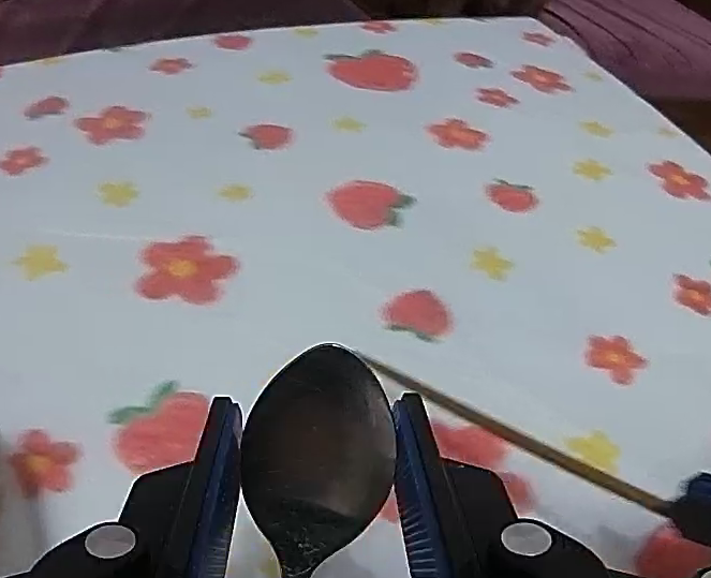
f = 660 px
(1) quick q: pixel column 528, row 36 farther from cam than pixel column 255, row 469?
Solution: Yes
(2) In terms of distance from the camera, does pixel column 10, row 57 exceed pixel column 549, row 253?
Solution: Yes
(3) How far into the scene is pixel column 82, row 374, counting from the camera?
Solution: Estimated at 29.9 centimetres.
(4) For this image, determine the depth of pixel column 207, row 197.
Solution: The depth is 40.5 centimetres.
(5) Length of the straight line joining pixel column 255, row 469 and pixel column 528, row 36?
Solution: Roughly 65.6 centimetres.
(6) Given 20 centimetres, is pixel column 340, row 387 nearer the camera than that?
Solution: Yes
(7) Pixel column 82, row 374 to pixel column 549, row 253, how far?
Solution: Looks like 27.9 centimetres.
